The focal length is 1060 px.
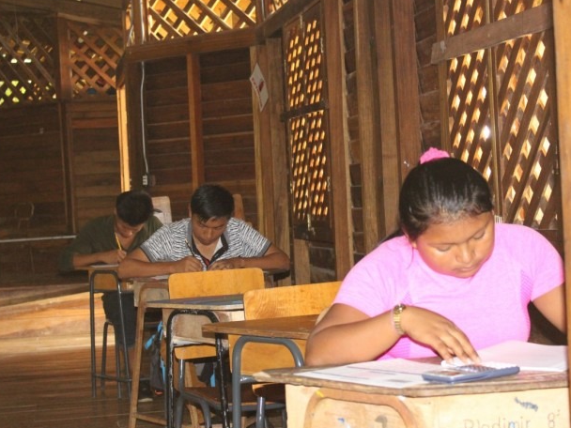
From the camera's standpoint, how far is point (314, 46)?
558cm

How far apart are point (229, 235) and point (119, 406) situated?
1.12 m

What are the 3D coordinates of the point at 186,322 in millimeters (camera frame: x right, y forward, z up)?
(-330, 3543, -361)

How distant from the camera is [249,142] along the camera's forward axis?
7.56 meters

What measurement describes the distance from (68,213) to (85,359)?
5977 millimetres

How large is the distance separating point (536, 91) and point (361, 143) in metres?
1.54

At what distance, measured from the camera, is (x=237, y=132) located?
759cm

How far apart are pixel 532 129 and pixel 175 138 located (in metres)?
5.03

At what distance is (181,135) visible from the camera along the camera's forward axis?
796 cm

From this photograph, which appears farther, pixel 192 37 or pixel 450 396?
pixel 192 37

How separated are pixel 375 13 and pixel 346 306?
259 centimetres

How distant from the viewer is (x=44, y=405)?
5.46 metres

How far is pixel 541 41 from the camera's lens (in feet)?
10.2

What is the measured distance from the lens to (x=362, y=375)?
5.12 feet

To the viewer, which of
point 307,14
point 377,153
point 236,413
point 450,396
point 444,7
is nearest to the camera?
point 450,396

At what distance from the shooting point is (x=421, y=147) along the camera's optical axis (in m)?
4.19

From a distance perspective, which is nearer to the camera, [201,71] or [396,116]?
[396,116]

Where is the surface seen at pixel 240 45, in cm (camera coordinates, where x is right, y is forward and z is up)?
(-30, 715, 113)

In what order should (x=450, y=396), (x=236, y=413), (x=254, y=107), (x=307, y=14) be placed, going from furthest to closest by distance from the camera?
(x=254, y=107), (x=307, y=14), (x=236, y=413), (x=450, y=396)

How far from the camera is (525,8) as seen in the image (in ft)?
10.4

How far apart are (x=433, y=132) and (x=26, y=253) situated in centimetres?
989

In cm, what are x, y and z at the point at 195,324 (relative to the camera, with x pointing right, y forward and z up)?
(-30, 351, -36)

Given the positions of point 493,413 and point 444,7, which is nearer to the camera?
point 493,413
